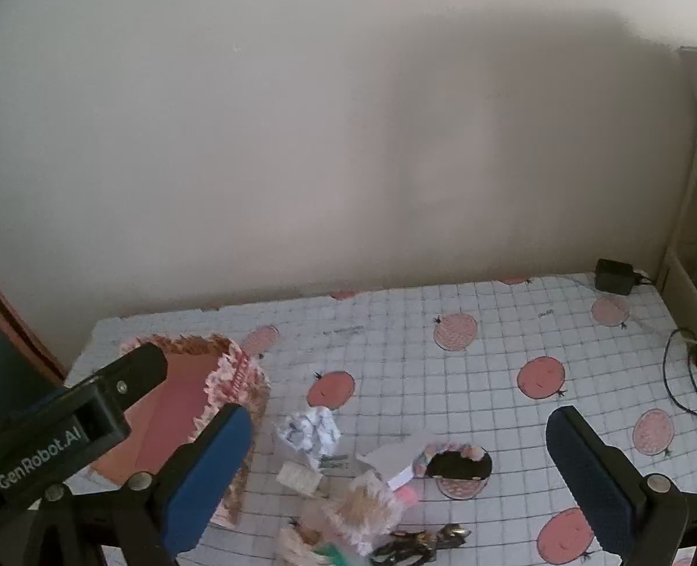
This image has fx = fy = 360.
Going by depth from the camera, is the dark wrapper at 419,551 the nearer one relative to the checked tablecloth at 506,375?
yes

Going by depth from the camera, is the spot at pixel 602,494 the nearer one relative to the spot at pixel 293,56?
yes

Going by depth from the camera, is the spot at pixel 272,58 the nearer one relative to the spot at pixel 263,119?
yes

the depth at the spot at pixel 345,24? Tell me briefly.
Somewhere near 386 millimeters.

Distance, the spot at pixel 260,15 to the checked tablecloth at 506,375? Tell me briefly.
Somewhere around 616 millimeters.

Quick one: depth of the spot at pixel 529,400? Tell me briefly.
406 millimeters or so.

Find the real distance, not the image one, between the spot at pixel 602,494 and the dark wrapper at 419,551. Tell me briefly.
Roughly 318 millimeters.

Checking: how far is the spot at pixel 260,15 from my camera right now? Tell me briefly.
Looks like 387 millimeters.

